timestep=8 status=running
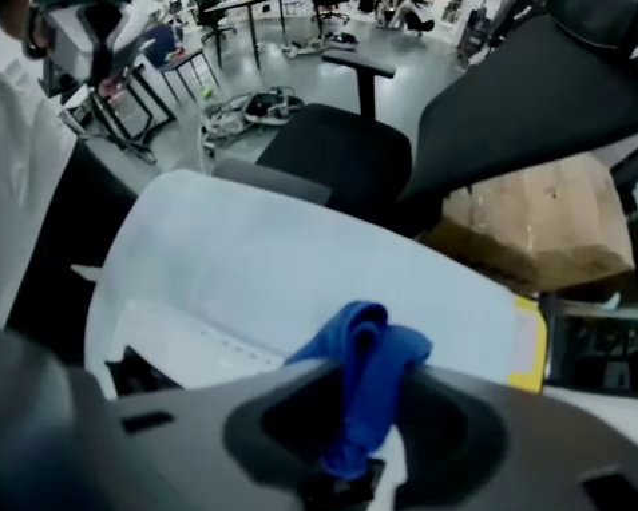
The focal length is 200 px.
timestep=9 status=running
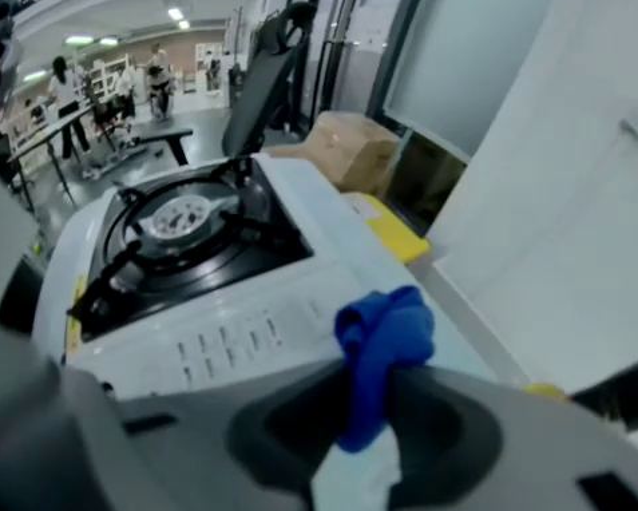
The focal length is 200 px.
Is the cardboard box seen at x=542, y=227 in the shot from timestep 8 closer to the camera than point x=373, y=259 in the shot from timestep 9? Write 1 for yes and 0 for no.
0
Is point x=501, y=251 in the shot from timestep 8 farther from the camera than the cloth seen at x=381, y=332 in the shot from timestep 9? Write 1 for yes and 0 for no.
1
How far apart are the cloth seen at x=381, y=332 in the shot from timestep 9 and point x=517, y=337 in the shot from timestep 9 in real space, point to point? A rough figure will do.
870 millimeters.
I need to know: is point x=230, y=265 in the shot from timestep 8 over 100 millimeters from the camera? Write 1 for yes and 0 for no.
1
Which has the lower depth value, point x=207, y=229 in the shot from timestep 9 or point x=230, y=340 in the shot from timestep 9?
Point x=230, y=340 in the shot from timestep 9.
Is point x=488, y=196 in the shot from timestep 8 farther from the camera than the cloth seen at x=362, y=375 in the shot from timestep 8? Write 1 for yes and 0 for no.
1
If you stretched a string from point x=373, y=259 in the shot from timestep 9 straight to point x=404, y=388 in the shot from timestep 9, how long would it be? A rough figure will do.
243 millimeters.
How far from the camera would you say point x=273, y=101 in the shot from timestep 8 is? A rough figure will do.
1338 millimeters.
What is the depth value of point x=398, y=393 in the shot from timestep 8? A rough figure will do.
87 millimeters.
